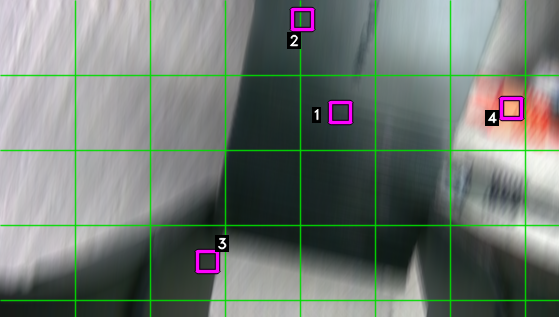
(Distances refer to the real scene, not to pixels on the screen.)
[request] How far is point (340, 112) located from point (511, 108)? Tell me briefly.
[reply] Roughly 5.6 centimetres.
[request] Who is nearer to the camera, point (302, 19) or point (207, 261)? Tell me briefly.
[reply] Should be point (302, 19).
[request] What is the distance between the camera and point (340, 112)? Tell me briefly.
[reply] Roughly 11.4 centimetres from the viewpoint.
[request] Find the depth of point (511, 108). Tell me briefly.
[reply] Roughly 11.9 centimetres.
